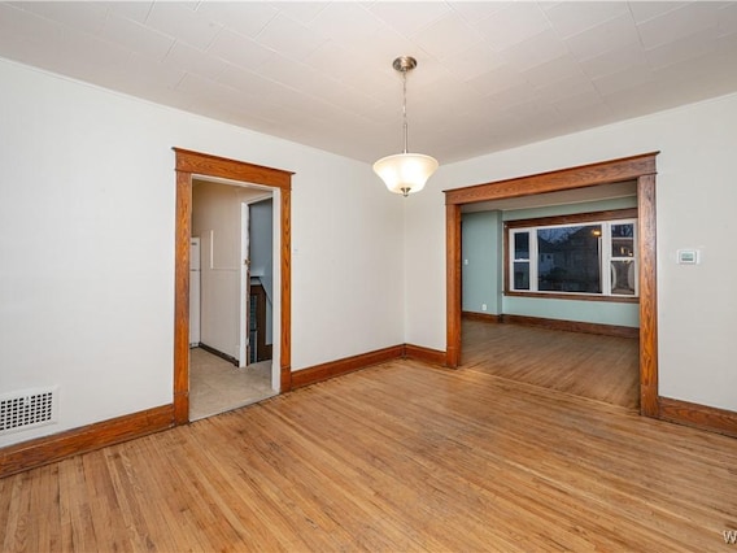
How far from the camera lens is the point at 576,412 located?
10.0 feet

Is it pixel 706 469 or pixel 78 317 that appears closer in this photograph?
pixel 706 469

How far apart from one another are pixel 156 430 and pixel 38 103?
100 inches

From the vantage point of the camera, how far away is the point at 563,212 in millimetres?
6863

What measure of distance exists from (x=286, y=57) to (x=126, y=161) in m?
1.57

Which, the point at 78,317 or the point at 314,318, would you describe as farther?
the point at 314,318

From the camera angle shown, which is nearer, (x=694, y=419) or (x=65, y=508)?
(x=65, y=508)

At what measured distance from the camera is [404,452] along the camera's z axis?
2468mm

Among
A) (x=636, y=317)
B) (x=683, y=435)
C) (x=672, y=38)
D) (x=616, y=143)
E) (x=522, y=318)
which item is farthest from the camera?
(x=522, y=318)

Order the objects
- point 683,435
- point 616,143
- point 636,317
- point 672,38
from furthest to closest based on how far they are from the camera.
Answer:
point 636,317 → point 616,143 → point 683,435 → point 672,38

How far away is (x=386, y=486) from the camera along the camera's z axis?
209 centimetres

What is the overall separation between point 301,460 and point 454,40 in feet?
9.56

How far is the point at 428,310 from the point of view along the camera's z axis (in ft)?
15.6

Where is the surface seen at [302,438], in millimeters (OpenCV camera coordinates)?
(-511, 1283, 2721)

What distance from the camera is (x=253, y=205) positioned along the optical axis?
492 centimetres

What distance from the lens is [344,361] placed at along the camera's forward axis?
4.26m

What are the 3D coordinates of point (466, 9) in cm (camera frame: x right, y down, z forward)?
(53, -142, 177)

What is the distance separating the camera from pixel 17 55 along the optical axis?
2306mm

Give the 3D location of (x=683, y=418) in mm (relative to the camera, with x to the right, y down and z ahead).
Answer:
(2692, 1212, 2752)

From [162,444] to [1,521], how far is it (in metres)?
0.86

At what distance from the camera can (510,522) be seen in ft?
5.74

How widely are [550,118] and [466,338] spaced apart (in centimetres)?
406

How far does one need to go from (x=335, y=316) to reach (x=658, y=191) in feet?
11.5
